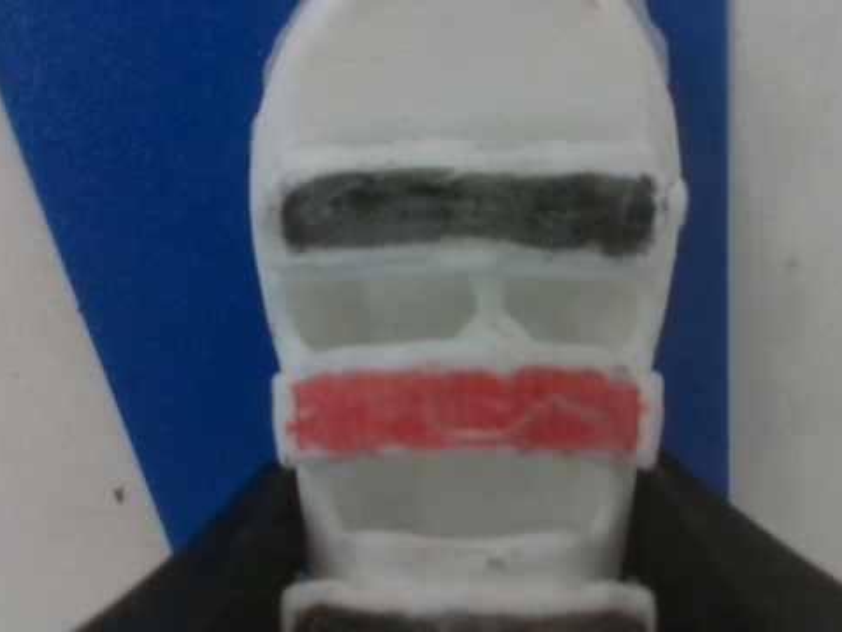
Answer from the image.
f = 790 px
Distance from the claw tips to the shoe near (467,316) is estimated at 1.5 inches.
